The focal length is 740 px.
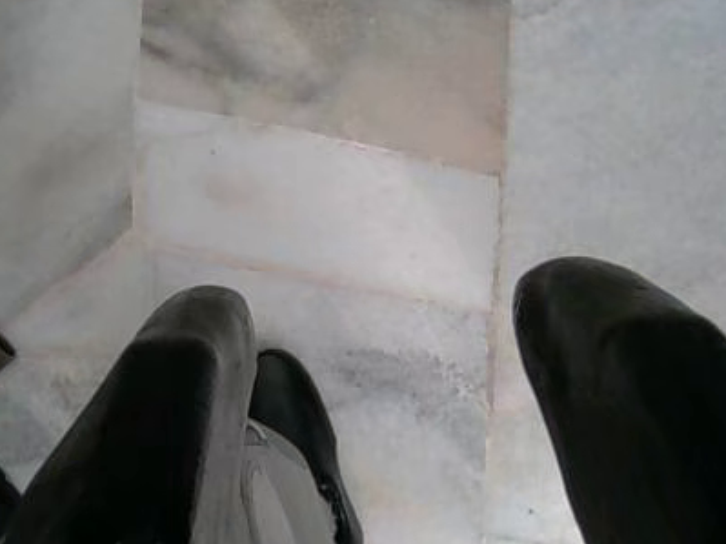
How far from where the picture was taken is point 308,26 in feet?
2.07

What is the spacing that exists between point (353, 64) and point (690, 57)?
281 millimetres

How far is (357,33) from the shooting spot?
632 millimetres

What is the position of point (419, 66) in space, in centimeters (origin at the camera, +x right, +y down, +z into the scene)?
(4.6, -17.4, 63.4)

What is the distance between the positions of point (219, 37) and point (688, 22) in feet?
1.30

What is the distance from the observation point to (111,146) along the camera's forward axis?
62.1 cm

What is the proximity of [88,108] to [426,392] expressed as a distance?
0.38 meters

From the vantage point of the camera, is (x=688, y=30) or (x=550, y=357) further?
(x=688, y=30)

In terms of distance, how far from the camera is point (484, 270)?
0.63 metres

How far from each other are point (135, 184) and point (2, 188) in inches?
4.75

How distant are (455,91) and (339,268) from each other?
17.8cm

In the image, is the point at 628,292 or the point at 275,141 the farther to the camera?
the point at 275,141

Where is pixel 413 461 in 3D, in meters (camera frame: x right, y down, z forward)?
(0.042, 0.161, 0.627)

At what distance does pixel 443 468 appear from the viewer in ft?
2.06

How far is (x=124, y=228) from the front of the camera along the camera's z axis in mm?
620

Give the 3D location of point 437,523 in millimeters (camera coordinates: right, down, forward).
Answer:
(62, 214, 628)

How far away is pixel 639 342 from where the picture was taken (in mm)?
77

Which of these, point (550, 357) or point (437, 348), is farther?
point (437, 348)

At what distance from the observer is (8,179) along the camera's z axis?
619 mm

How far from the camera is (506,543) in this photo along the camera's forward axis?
24.84 inches

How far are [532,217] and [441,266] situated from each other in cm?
8.7
